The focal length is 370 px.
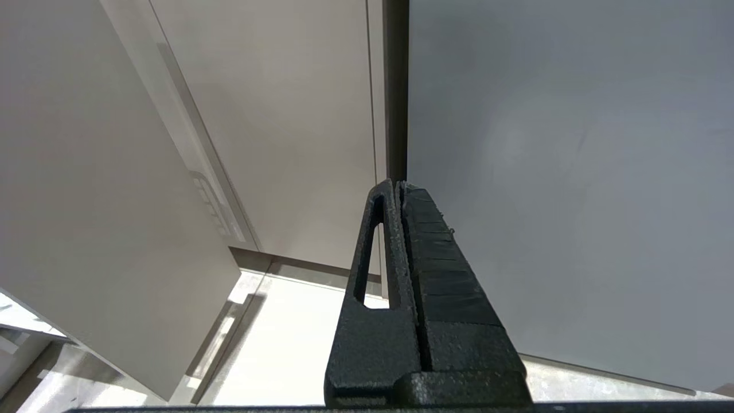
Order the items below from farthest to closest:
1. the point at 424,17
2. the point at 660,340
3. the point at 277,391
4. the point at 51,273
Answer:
the point at 277,391, the point at 660,340, the point at 51,273, the point at 424,17

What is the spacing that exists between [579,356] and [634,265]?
0.314 m

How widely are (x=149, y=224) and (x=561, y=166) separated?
598 mm

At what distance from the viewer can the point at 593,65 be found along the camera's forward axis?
13.21 inches

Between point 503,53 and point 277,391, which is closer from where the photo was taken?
point 503,53

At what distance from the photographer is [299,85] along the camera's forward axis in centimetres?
53.2

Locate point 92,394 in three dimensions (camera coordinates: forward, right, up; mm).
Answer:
(830, -630, -423)

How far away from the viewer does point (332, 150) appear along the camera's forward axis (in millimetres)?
610

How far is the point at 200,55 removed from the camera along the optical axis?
0.539 m

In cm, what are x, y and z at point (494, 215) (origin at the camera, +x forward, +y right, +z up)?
(50.4, 17.1, -0.9)

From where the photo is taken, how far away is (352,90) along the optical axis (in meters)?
0.517

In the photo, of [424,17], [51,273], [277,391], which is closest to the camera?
[424,17]

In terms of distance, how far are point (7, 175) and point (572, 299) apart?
76.4cm

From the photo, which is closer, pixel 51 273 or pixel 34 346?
pixel 51 273

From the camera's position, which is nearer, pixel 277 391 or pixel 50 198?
pixel 50 198

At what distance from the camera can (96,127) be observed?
0.467m

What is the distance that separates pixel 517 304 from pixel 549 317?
6.4 centimetres

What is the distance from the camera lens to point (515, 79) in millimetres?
364

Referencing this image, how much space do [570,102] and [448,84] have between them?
122 mm

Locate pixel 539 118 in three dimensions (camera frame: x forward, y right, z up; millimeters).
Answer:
(387, 180, 95)

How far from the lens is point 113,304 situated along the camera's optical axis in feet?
1.816

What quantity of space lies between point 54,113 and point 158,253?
273mm

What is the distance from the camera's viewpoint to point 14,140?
386 mm
